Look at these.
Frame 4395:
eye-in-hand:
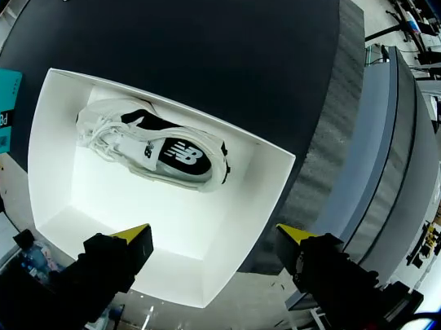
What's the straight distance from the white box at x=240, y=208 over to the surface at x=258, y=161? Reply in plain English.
Straight-line distance, the white box at x=240, y=208 to the surface at x=258, y=161: 9 cm.
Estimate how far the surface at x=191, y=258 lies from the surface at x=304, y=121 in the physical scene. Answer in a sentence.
As the crow flies, the surface at x=304, y=121 to the surface at x=191, y=258 is 40 cm.
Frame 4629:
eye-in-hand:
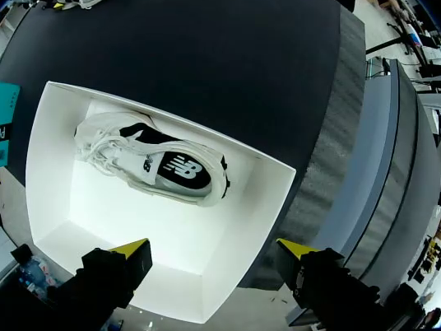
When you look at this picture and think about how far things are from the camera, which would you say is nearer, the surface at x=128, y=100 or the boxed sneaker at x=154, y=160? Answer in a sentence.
In the comparison between the surface at x=128, y=100 and the boxed sneaker at x=154, y=160, the closer to the camera is the surface at x=128, y=100.
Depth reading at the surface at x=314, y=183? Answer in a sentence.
Looking through the camera, the surface at x=314, y=183 is about 35 cm away.
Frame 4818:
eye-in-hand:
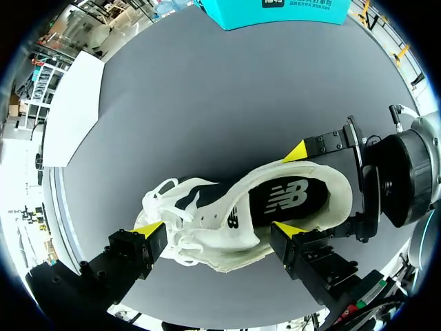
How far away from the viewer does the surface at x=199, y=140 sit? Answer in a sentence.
The range from the camera to the surface at x=199, y=140 is 22 cm.
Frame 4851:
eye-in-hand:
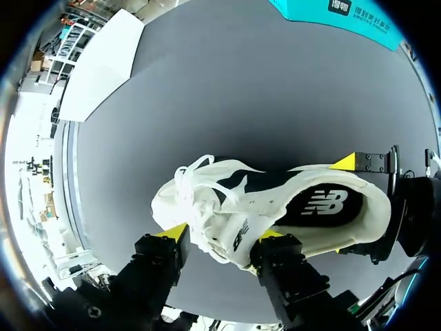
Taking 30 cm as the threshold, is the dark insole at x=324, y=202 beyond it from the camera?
no
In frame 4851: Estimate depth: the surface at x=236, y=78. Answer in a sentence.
The surface at x=236, y=78 lies at roughly 20 cm from the camera.
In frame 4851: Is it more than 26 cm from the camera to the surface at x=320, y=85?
no
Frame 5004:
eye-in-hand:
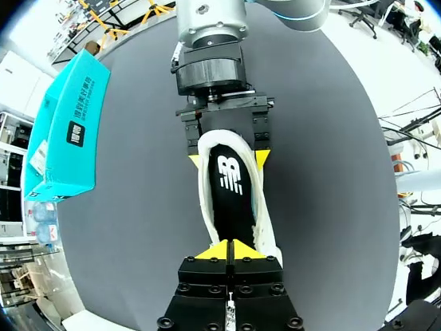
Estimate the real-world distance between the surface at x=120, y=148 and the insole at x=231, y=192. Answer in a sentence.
The Euclidean distance from the surface at x=120, y=148 to the insole at x=231, y=192 measures 28 cm.
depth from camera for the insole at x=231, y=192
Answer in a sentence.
The insole at x=231, y=192 has a depth from the camera of 24 cm.
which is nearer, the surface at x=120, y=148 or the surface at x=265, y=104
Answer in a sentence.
Between the surface at x=265, y=104 and the surface at x=120, y=148, the nearer to the camera turns out to be the surface at x=265, y=104.
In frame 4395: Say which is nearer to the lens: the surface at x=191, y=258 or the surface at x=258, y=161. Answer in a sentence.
In the comparison between the surface at x=191, y=258 and the surface at x=258, y=161, the closer to the camera is the surface at x=258, y=161.
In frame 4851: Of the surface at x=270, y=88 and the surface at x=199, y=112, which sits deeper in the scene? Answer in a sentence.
Measured from the camera, the farther of the surface at x=270, y=88 and the surface at x=199, y=112 is the surface at x=199, y=112.
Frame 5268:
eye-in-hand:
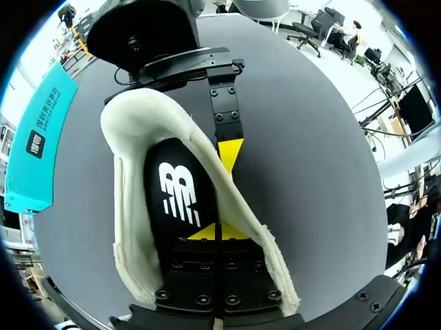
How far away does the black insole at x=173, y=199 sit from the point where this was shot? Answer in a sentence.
The camera sees the black insole at x=173, y=199 at a depth of 11 cm.
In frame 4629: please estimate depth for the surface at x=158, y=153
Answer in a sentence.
Relative to the camera, the surface at x=158, y=153 sits at a depth of 22 cm.
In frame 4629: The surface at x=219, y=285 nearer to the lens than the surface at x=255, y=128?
yes
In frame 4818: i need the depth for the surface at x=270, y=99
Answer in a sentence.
The surface at x=270, y=99 appears at a camera distance of 20 cm.
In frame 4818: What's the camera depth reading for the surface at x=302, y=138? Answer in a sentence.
Relative to the camera, the surface at x=302, y=138 sits at a depth of 19 cm.
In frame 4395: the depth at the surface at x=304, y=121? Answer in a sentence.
As far as I can tell, the surface at x=304, y=121 is 32 cm from the camera.
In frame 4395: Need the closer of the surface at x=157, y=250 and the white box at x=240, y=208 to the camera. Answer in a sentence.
Comparing the surface at x=157, y=250 and the white box at x=240, y=208, the smaller distance from the camera belongs to the white box at x=240, y=208.
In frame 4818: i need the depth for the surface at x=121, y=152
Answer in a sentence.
The range from the camera to the surface at x=121, y=152 is 27 cm.
